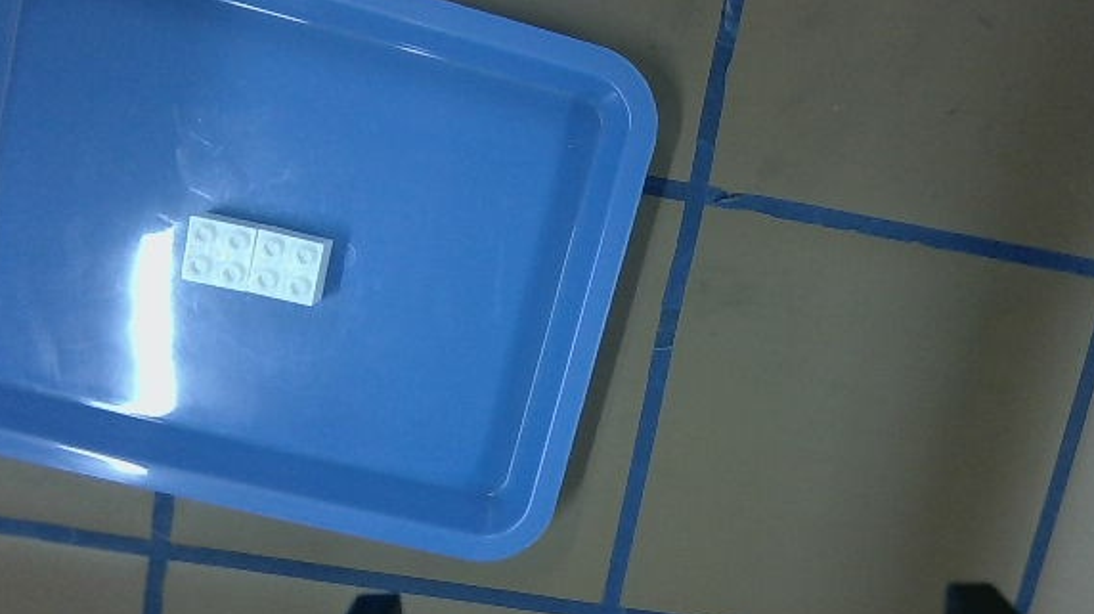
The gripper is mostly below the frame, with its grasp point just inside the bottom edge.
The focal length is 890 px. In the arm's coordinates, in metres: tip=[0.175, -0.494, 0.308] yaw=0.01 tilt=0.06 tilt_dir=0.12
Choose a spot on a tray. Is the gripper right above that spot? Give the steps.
Tray: pixel (180, 71)
Spot straight below the gripper: (592, 345)
Error right in the image: about -0.199 m
Error up in the image: about 0.140 m
Image right, in the arm's axes = (cos(yaw), sin(yaw)) = (cos(0.01), sin(0.01)) = (1.000, 0.010)
Image up, in the arm's axes = (-sin(yaw), cos(yaw)) = (-0.010, 1.000)
Move = error right * image right + error up * image up = -0.199 * (1.000, 0.010) + 0.140 * (-0.010, 1.000) = (-0.200, 0.138) m
Goal = tip + move = (0.175, -0.494) + (-0.200, 0.138) = (-0.025, -0.356) m
Distance to move = sqrt((-0.200)^2 + 0.138^2) = 0.243 m
Lined up (within 0.02 m)? 0.243 >= 0.02, so no
